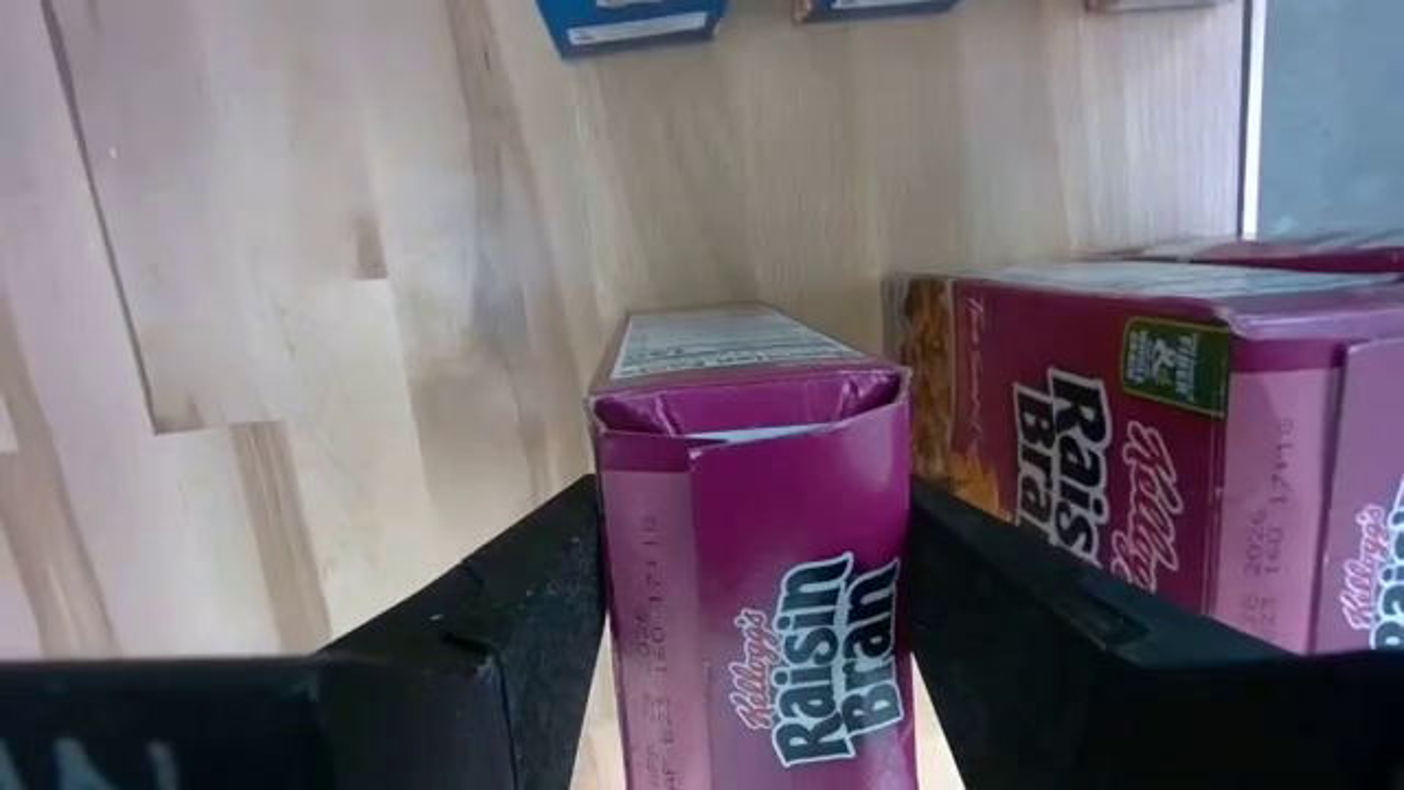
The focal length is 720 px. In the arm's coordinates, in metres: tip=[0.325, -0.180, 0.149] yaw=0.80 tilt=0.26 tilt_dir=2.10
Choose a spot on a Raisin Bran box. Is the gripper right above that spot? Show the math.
Raisin Bran box: pixel (755, 547)
Spot straight below the gripper: (765, 512)
Error right in the image ≈ -0.004 m
Error up in the image ≈ 0.001 m
Image right, in the arm's axes = (cos(yaw), sin(yaw)) = (cos(0.80), sin(0.80)) = (0.697, 0.717)
Image up, in the arm's axes = (-sin(yaw), cos(yaw)) = (-0.717, 0.697)
Move = error right × image right + error up × image up = -0.004 × (0.697, 0.717) + 0.001 × (-0.717, 0.697) = (-0.004, -0.002) m
New position = tip + move = (0.325, -0.180) + (-0.004, -0.002) = (0.321, -0.182) m
Length of the move = √((-0.004)² + (-0.002)²) = 0.004 m
Lined up (within 0.02 m)? 0.004 < 0.02, so yes
